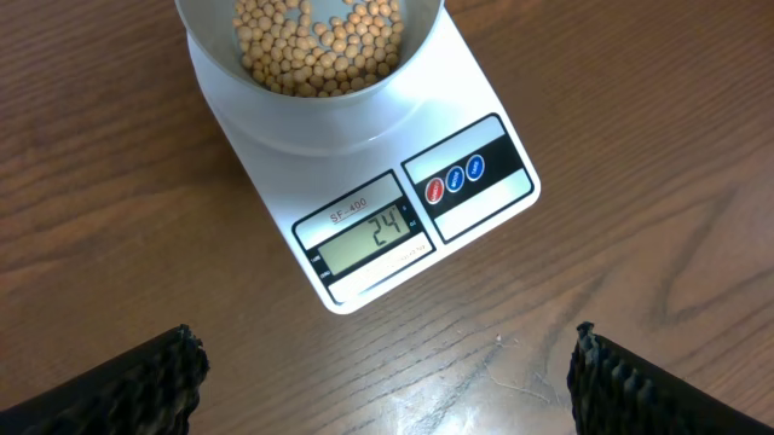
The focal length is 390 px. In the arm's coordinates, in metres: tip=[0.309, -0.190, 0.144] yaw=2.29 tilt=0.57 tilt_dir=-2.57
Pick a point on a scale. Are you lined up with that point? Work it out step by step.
Scale: pixel (466, 144)
Spot straight below the gripper: (366, 301)
Gap right in the picture ≈ 0.058 m
Gap up in the picture ≈ 0.094 m
Picture right, in the arm's axes = (cos(yaw), sin(yaw)) = (cos(2.29), sin(2.29)) = (-0.659, 0.752)
Picture up, in the arm's axes = (-sin(yaw), cos(yaw)) = (-0.752, -0.659)
Move = gap right × picture right + gap up × picture up = 0.058 × (-0.659, 0.752) + 0.094 × (-0.752, -0.659) = (-0.109, -0.018) m
Target = tip + move = (0.309, -0.190) + (-0.109, -0.018) = (0.200, -0.208) m
Distance to move = √((-0.109)² + (-0.018)²) = 0.110 m
Lined up (within 0.02 m)? 0.110 ≥ 0.02, so no
